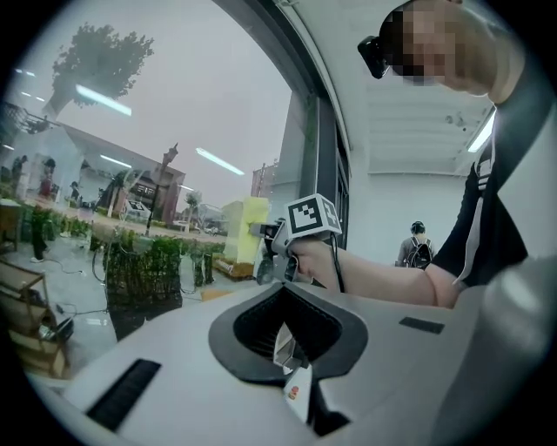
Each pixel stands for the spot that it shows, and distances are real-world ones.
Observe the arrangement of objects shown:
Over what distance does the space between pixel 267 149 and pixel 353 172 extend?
4.627 feet

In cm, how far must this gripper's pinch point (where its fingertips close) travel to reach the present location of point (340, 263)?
13.2

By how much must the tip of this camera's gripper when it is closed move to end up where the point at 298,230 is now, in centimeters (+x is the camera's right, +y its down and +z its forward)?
(2.4, -3.7, 10.1)

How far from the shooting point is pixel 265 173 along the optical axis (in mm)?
646

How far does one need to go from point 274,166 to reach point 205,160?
383 millimetres

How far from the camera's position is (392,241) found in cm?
196.8

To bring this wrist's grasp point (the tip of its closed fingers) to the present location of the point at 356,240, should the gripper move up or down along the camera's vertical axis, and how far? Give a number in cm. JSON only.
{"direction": "down", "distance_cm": 19.1}

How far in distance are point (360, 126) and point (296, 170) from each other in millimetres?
1269

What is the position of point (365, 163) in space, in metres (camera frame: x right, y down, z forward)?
(1.163, -0.764, 1.502)

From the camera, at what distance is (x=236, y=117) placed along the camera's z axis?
18.91 inches

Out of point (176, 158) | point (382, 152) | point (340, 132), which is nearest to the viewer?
point (176, 158)

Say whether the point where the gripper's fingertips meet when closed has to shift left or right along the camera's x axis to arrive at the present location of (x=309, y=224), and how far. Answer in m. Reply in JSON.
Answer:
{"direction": "right", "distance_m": 0.040}

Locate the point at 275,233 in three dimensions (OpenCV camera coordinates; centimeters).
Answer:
(-0.8, 2.7, 25.7)

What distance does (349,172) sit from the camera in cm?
148.0

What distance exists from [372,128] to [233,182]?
2.14 metres

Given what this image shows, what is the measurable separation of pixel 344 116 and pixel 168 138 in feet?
5.34

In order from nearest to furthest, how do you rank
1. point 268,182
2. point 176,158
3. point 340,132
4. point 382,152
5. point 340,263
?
point 340,263 → point 176,158 → point 268,182 → point 340,132 → point 382,152

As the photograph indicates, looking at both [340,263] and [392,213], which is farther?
[392,213]

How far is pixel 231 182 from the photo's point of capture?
50.2 cm

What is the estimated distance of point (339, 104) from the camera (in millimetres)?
1017

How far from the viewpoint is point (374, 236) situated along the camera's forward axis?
7.037 ft

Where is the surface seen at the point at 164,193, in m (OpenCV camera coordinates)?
(-0.343, -0.079, 0.318)

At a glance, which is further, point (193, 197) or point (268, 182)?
point (268, 182)

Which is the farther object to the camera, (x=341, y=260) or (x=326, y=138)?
(x=326, y=138)

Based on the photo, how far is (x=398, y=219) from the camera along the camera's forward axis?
1.97 meters

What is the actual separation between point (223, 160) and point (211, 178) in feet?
0.29

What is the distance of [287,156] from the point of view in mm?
781
